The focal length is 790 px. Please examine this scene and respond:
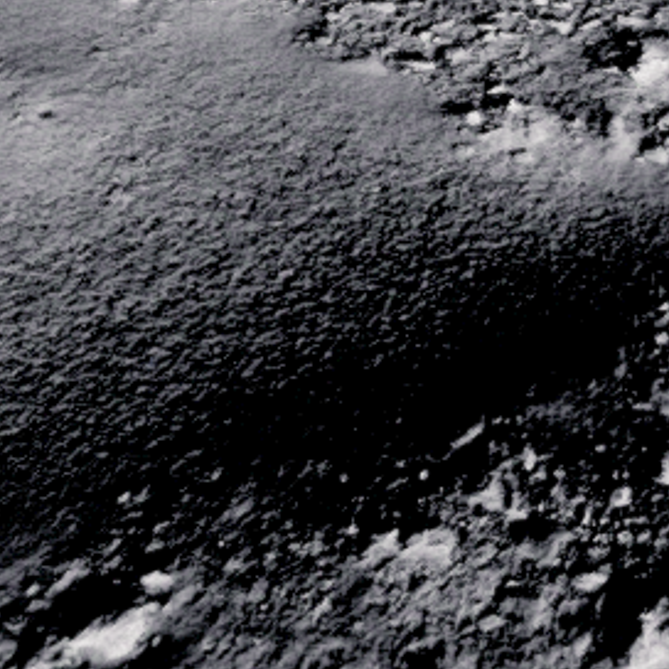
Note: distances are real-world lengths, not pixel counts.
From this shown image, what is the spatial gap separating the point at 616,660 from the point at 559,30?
4.02ft

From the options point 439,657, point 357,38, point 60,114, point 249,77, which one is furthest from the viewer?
point 357,38

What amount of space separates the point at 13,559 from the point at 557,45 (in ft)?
4.38

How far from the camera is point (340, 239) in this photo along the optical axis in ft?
3.98

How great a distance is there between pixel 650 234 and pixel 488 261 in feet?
0.96

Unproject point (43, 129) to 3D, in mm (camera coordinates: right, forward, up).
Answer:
(-492, 1308, 353)

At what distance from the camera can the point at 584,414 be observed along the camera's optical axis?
1.07 metres

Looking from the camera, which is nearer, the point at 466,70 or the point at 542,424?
the point at 542,424

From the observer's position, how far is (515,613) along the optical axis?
3.04 ft

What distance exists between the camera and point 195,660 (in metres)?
0.88

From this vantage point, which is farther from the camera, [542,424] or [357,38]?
[357,38]

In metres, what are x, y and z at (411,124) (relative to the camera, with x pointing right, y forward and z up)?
(0.14, 1.38, 0.39)

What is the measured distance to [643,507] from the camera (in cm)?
100

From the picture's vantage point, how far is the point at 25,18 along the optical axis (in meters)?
1.48

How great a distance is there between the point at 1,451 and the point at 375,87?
885 mm

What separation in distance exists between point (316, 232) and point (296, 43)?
510 mm

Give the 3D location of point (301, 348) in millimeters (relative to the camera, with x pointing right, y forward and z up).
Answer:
(-44, 1097, -9)

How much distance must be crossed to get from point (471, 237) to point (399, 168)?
0.18 m

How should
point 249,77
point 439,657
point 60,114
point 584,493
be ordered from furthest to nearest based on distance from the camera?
point 249,77, point 60,114, point 584,493, point 439,657

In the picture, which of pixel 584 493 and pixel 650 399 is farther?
pixel 650 399

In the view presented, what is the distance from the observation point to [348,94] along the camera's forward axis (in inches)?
55.9

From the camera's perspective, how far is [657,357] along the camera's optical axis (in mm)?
1128

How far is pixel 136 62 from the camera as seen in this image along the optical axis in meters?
1.43
